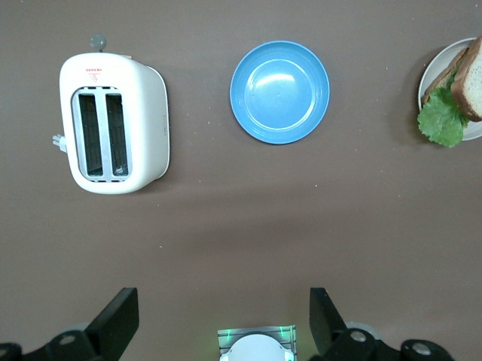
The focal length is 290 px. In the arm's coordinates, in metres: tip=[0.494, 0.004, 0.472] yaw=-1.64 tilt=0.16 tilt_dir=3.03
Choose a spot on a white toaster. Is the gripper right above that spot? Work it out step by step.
White toaster: pixel (114, 143)
Where the gripper would land: (239, 157)
Error right in the picture ≈ -0.202 m
Error up in the picture ≈ 0.052 m
Picture right, in the arm's axes = (cos(yaw), sin(yaw)) = (cos(-1.64), sin(-1.64)) = (-0.069, -0.998)
Picture up, in the arm's axes = (-sin(yaw), cos(yaw)) = (0.998, -0.069)
Move = error right · picture right + error up · picture up = -0.202 · (-0.069, -0.998) + 0.052 · (0.998, -0.069) = (0.066, 0.198) m
New position = tip + move = (0.494, 0.004) + (0.066, 0.198) = (0.560, 0.202) m
Length of the move = √(0.066² + 0.198²) = 0.209 m
Lined up (within 0.02 m)? 0.209 ≥ 0.02, so no
